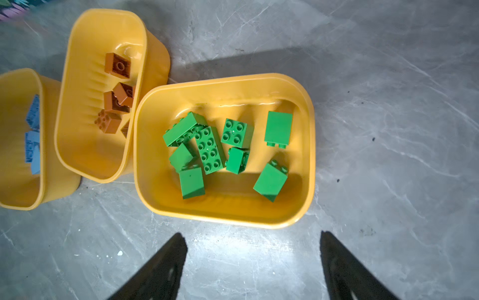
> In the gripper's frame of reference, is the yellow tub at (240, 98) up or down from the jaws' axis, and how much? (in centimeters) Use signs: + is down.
-3.3
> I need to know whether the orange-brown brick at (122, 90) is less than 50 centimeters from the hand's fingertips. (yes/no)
yes
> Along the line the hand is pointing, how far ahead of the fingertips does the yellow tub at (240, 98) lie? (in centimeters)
19.0
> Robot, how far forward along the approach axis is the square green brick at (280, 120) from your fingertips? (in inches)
5.6
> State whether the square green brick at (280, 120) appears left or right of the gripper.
right
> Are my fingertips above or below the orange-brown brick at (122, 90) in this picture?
below
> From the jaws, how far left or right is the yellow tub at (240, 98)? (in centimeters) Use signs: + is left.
1.0
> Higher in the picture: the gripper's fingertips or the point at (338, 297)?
the gripper's fingertips
